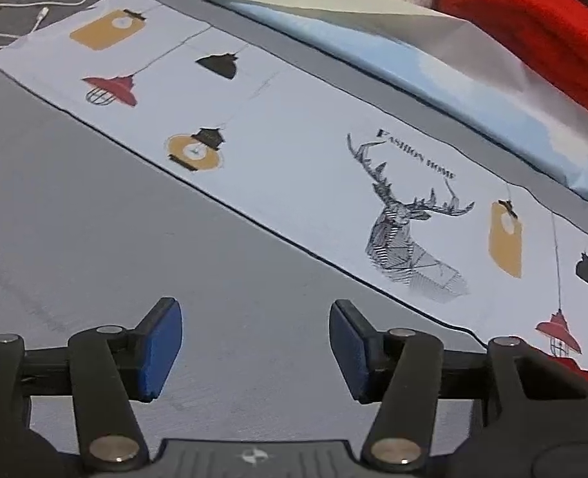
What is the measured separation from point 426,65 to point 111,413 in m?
0.831

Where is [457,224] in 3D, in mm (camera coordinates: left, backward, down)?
(-204, -577, -15)

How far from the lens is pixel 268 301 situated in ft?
1.389

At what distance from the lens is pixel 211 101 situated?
0.572 meters

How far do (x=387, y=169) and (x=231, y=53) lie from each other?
11.04 inches

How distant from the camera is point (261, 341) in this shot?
0.395 meters

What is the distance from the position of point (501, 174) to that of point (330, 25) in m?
0.380

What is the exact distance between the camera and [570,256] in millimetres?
631

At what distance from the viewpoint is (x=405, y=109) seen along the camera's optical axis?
717 mm

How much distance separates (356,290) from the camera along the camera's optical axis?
1.513ft

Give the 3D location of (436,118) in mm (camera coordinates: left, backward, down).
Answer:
(-231, -734, -190)

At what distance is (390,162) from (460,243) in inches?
5.52

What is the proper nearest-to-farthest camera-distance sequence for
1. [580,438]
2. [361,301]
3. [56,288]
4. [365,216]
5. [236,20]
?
[580,438] → [56,288] → [361,301] → [365,216] → [236,20]

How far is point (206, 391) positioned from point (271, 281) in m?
0.123

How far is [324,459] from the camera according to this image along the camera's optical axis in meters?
0.062

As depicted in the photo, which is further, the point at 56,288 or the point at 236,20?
the point at 236,20

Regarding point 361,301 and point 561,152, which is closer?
point 361,301

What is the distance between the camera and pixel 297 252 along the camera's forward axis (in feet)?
1.534

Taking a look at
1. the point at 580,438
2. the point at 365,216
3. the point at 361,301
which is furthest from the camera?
the point at 365,216

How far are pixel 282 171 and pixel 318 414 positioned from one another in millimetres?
275

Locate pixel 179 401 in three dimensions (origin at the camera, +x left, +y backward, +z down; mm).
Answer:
(84, -340, 123)

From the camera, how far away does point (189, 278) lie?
0.411 metres
